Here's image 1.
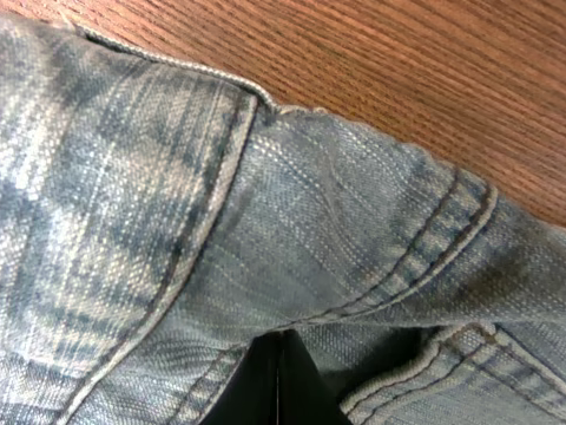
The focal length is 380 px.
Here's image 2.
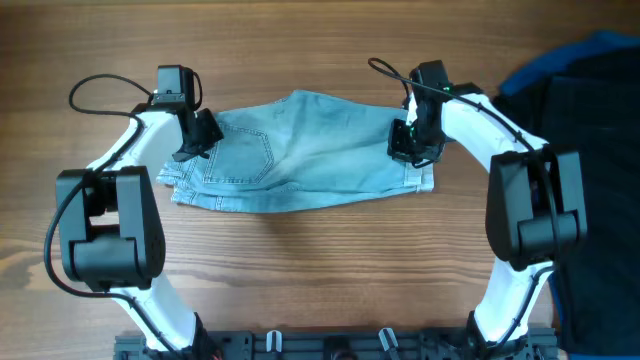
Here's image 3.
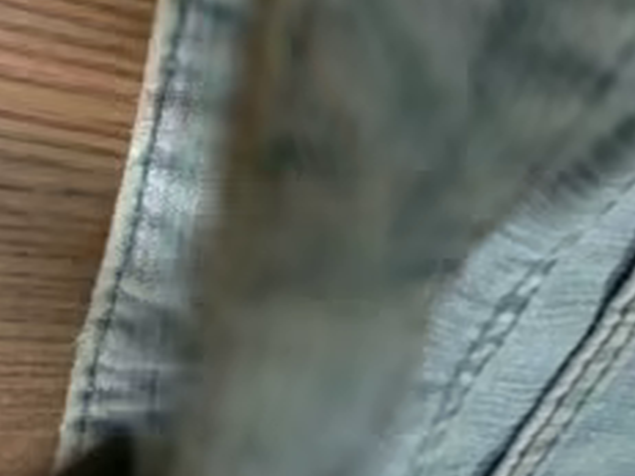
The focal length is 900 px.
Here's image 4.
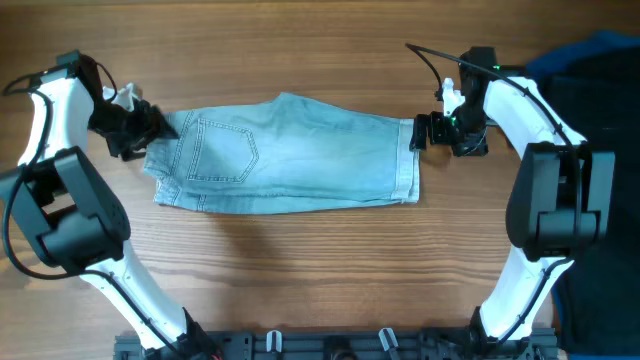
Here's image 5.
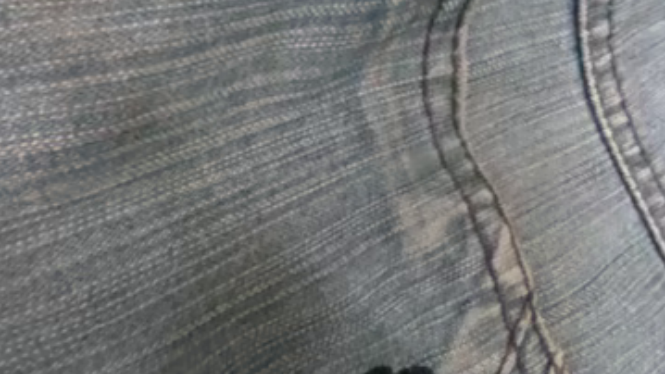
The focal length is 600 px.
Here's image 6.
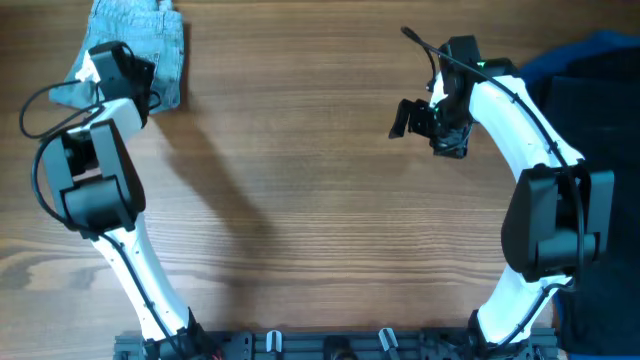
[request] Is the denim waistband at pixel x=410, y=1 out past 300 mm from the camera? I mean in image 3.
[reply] no
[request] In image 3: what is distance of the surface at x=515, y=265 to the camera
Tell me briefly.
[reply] About 152 mm from the camera.
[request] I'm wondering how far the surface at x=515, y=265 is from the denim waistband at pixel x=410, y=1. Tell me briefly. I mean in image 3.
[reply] They're about 54 mm apart.
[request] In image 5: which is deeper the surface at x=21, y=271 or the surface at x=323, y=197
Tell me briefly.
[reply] The surface at x=323, y=197.
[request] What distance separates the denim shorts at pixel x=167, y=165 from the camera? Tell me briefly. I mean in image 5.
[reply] Its depth is about 93 mm.
